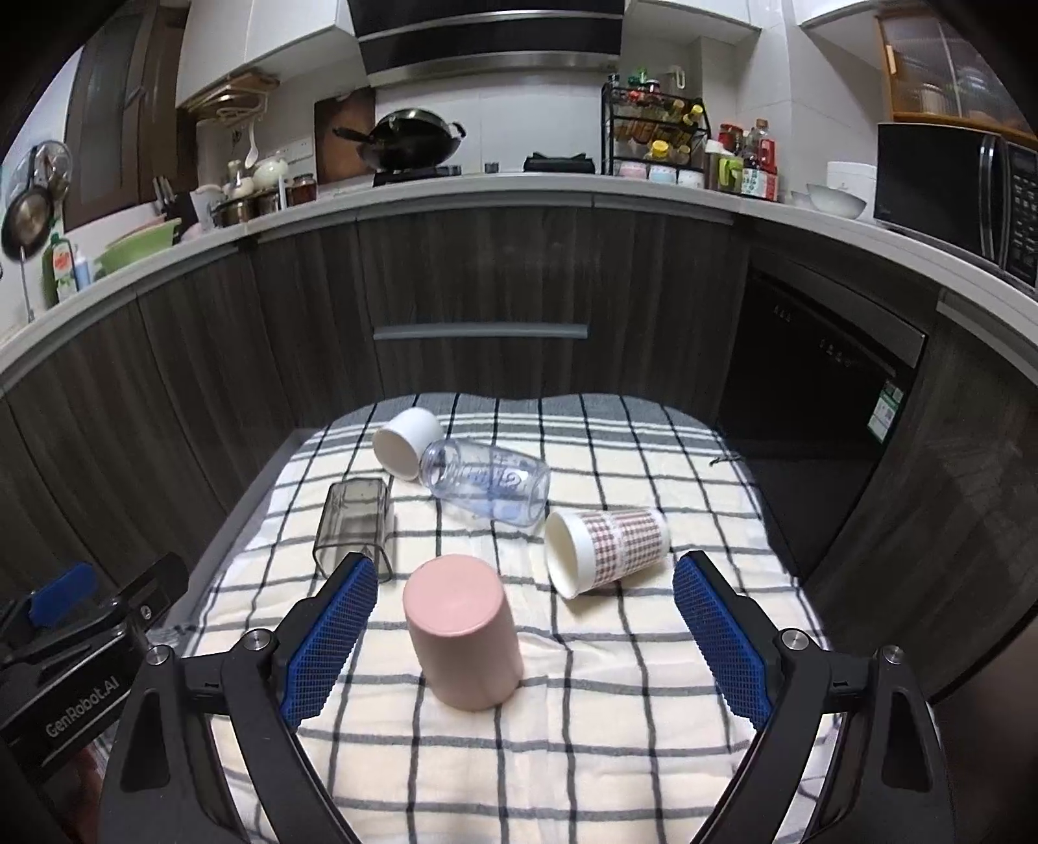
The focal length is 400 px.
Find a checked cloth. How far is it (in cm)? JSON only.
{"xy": [617, 739], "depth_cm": 21.8}
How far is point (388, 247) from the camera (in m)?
0.89
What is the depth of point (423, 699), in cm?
24.5
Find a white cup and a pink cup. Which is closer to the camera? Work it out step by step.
White cup: at (592, 549), depth ~ 29.3 cm
Pink cup: at (455, 605), depth ~ 20.4 cm
Depths: 20.4 < 29.3
Closer to the camera: pink cup
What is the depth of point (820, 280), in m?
0.53
